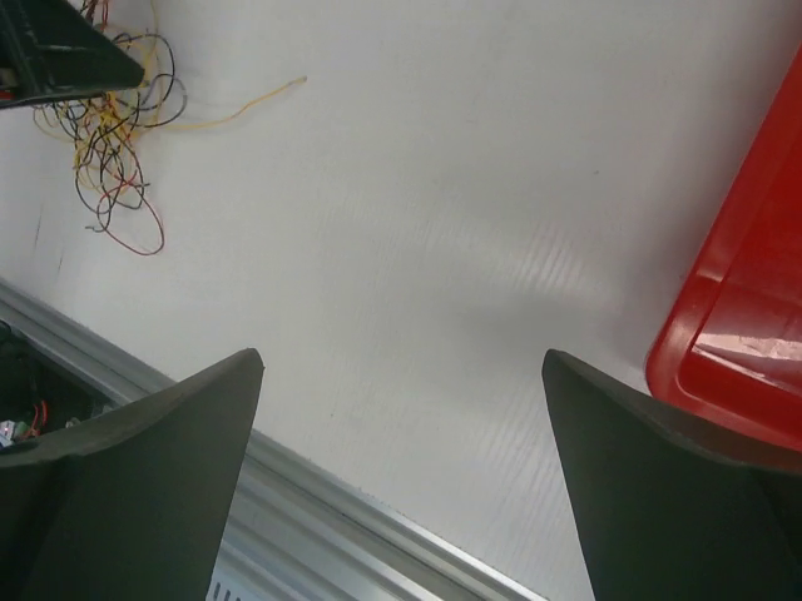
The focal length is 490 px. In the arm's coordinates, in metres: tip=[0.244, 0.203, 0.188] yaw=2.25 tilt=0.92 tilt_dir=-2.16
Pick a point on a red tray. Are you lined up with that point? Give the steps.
Red tray: at (724, 357)
Spot straight below the gripper: (500, 330)
Error right in the picture ≈ 0.123 m
Error up in the picture ≈ -0.012 m
Picture right, in the arm's axes = (cos(yaw), sin(yaw)) = (cos(2.25), sin(2.25)) = (-0.628, 0.778)
Picture up, in the arm's axes = (-sin(yaw), cos(yaw)) = (-0.778, -0.628)
Move = error right · picture right + error up · picture up = 0.123 · (-0.628, 0.778) + (-0.012) · (-0.778, -0.628) = (-0.068, 0.103) m
New position = tip + move = (0.244, 0.203) + (-0.068, 0.103) = (0.176, 0.306) m
Length of the move = √((-0.068)² + 0.103²) = 0.123 m
Lined up (within 0.02 m)? 0.123 ≥ 0.02, so no
